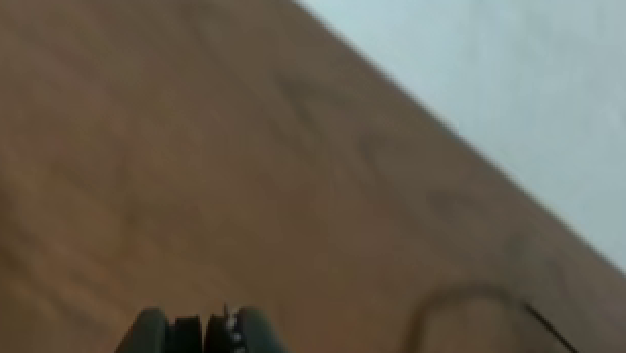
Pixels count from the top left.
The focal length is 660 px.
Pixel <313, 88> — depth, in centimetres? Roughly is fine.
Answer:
Pixel <313, 88> sits about 57 cm away.
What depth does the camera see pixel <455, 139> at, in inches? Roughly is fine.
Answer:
That's 29 in.
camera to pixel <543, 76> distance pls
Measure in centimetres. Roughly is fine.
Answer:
It's about 66 cm away.
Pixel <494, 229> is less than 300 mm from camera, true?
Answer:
no
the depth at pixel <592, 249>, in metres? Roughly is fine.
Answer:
Looks like 0.90 m.
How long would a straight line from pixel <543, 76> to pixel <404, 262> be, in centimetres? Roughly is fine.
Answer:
I get 23 cm.
